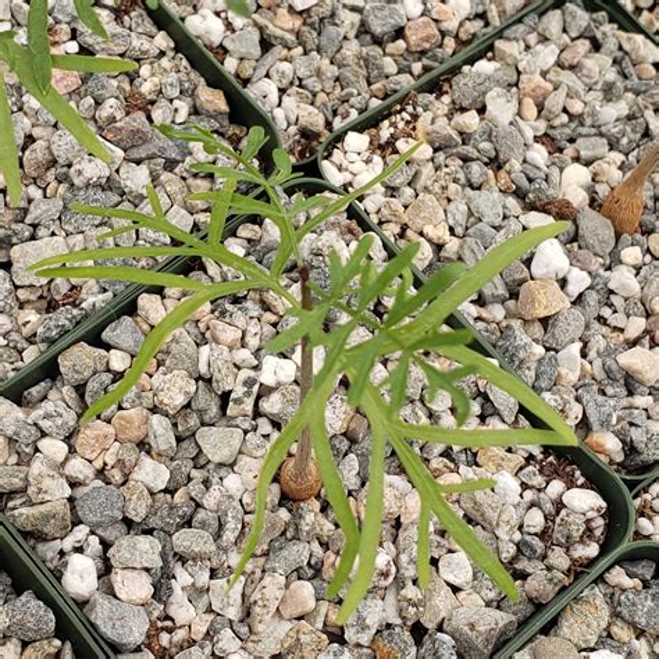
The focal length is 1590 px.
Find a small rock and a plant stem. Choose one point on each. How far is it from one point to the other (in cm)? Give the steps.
Small rock: pixel (117, 620), depth: about 29.3 cm
Plant stem: pixel (303, 385), depth: about 27.5 cm
Difference across the image: about 5.6 cm
Depth difference = 29.3 - 27.5 = 1.8 cm
Total distance = sqrt(difference across the image^2 + depth difference^2) = sqrt(5.6^2 + 1.8^2) = 5.9 cm
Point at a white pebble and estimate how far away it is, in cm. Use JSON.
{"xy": [79, 577], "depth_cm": 29.6}
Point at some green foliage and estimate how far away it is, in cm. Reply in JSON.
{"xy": [344, 360], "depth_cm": 24.8}
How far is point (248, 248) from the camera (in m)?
0.340
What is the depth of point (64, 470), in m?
0.309
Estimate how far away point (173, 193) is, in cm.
34.4
